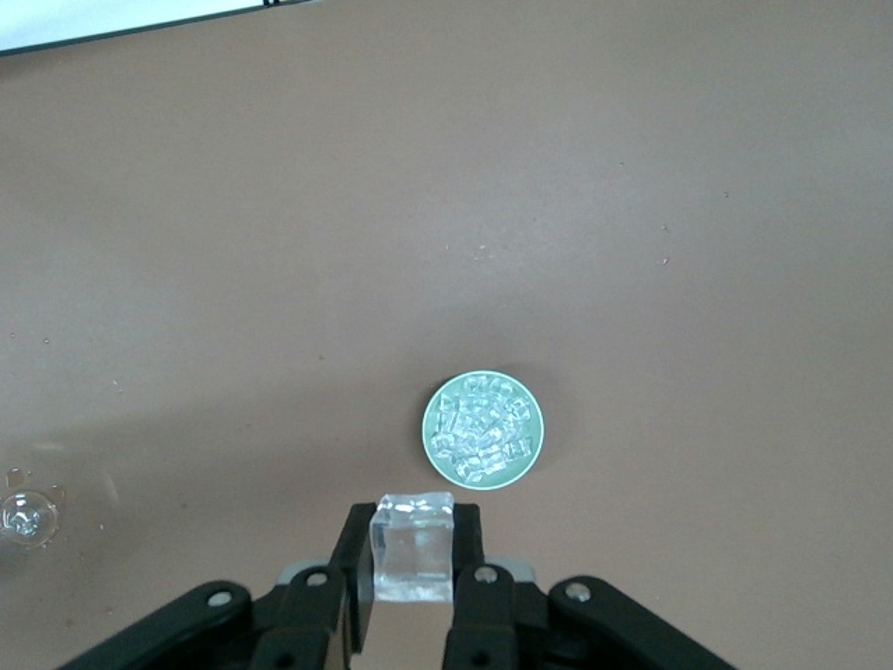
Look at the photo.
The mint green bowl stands 5cm high.
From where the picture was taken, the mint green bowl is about 60cm away.
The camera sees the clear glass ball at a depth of 65cm.
